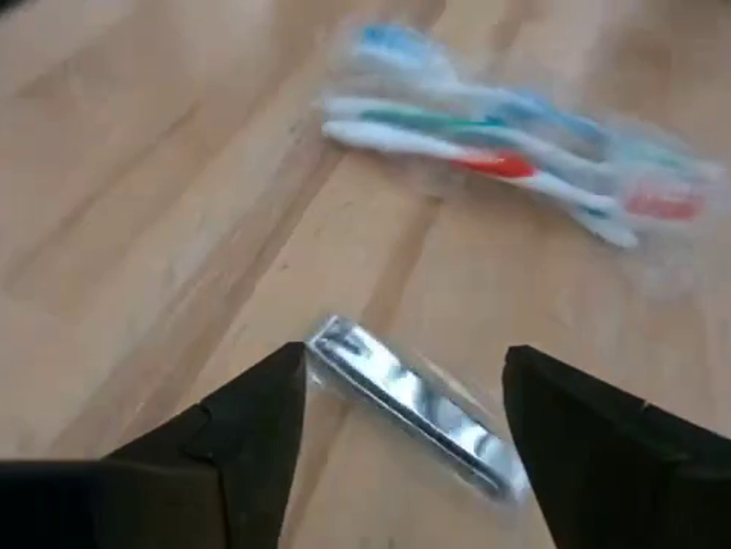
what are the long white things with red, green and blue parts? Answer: they look like toothbrushes.
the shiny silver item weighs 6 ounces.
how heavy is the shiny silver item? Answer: it weighs 6 ounces.
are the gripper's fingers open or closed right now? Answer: open
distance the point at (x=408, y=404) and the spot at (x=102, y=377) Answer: Around 9.0 centimeters.
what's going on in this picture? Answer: a gripper with two black fingers is over a wooden surface, with a shiny silver item in clear plastic between the fingers and a bag of toothbrushes further back.
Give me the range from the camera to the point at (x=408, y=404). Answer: Around 14.5 centimeters.
